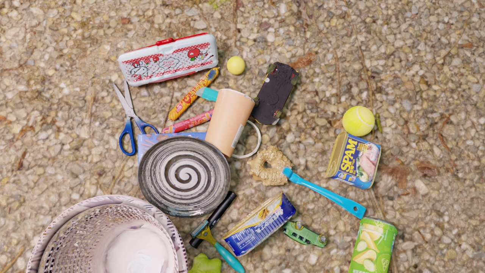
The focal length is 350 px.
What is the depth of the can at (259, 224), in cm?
67.3
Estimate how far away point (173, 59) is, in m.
0.680
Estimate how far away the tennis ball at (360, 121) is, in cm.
73.8
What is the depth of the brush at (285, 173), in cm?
70.6
